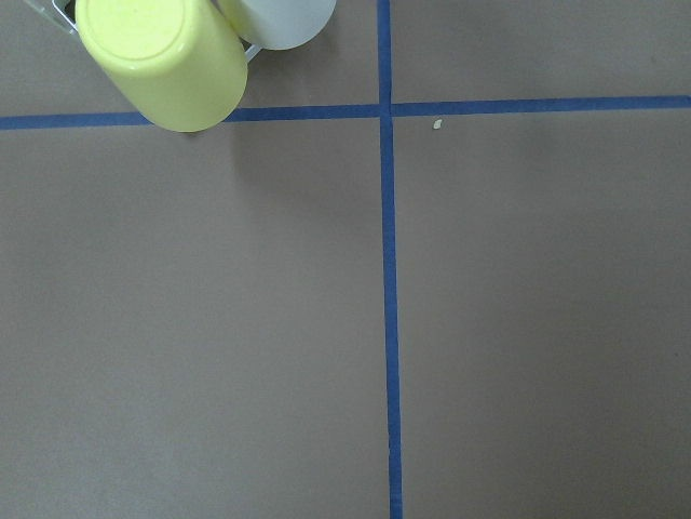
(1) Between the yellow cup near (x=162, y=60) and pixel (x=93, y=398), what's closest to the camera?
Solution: Closer: the yellow cup near (x=162, y=60)
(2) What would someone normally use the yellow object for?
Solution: Holding drinks
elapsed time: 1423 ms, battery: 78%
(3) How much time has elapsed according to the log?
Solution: The elapsed time is 1423 ms.
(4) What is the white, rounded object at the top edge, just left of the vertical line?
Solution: Apparently a cup
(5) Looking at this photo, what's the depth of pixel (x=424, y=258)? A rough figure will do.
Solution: About 39 centimetres from the camera.
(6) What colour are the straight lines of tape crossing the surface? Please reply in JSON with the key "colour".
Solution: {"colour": "blue"}
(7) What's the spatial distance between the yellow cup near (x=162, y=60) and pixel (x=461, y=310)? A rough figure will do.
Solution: About 27 centimetres, straight-line.
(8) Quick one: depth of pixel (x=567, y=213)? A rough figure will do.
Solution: Its depth is about 39 centimetres.
